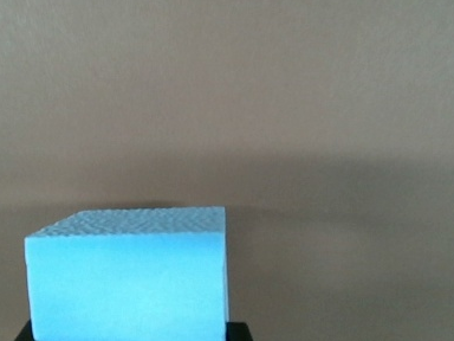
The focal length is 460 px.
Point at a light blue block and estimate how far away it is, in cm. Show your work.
Position in the image: (129, 298)
Endpoints: (32, 328), (225, 322)
Apparent span = √((225 - 32)² + (328 - 322)²) = 193 px
Real span ≈ 5.4 cm
Distance from the camera = focal length × real span / apparent span = 460 × 5.4 / 193 = 12.9 cm
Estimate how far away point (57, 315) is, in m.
0.127
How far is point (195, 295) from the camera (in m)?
0.123
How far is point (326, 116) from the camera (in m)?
0.201
